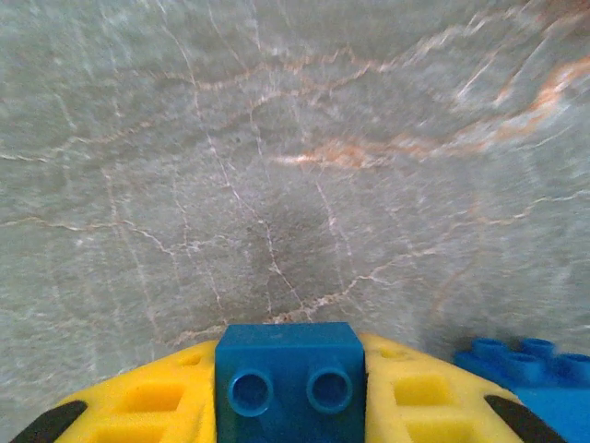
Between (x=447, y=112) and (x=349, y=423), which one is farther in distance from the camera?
(x=447, y=112)

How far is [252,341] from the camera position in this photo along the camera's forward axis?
7.9cm

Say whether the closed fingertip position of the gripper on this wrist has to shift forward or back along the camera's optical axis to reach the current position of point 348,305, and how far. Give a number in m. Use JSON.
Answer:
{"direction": "forward", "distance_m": 0.028}

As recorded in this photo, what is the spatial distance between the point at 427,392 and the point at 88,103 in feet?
0.43

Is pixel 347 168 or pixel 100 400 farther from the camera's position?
pixel 347 168

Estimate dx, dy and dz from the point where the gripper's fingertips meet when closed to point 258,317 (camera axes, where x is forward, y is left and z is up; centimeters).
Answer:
(2.7, 1.2, 0.3)

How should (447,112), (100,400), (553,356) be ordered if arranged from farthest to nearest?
(447,112) → (553,356) → (100,400)

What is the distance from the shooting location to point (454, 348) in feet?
0.40

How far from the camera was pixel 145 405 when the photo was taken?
70 mm

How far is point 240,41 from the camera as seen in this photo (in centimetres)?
12.5

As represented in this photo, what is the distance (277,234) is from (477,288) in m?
0.07

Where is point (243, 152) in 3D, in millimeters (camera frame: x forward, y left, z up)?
(123, 16, 24)

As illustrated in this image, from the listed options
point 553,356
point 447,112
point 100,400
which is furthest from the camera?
point 447,112

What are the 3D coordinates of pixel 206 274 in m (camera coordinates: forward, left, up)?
(0.121, 0.028, -0.017)

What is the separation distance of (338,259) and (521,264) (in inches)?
2.49

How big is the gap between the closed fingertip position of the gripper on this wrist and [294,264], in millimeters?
35

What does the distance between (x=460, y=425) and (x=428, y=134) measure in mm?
95

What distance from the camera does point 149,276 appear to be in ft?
0.40

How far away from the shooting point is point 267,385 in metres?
0.07

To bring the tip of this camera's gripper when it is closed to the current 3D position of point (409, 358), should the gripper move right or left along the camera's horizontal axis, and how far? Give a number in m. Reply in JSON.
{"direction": "right", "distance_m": 0.024}

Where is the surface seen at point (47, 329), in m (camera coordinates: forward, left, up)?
(0.119, 0.080, -0.036)

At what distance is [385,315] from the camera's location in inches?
4.80

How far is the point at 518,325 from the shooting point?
0.12 m

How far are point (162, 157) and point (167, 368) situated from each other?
73 millimetres

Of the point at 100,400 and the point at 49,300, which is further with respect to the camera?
the point at 49,300

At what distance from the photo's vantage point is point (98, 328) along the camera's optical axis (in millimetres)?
119

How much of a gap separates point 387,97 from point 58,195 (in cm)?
11.7
